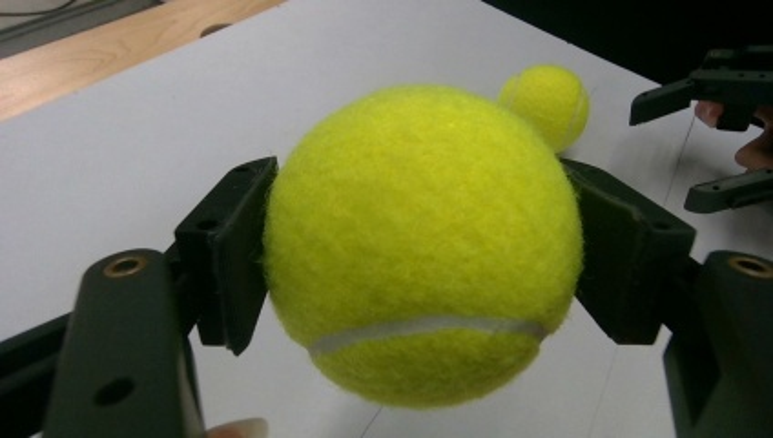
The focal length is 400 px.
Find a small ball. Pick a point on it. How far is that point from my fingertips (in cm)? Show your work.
Where the fingertips would meet: pixel (403, 202), depth ≈ 10.8 cm
Small ball: pixel (547, 103), depth ≈ 26.9 cm
Ahead = object depth − fingertip depth = 26.9 − 10.8 = 16.1 cm
Right of the fingertips ≈ 10.5 cm
Down from the fingertips ≈ -7.5 cm
Straight-line distance = √(ahead² + right² + down²) = √(16.1² + 10.5² + (-7.5)²) = 20.6 cm
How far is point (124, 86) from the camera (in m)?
0.294
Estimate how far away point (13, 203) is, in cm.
22.5
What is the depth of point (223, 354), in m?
0.193
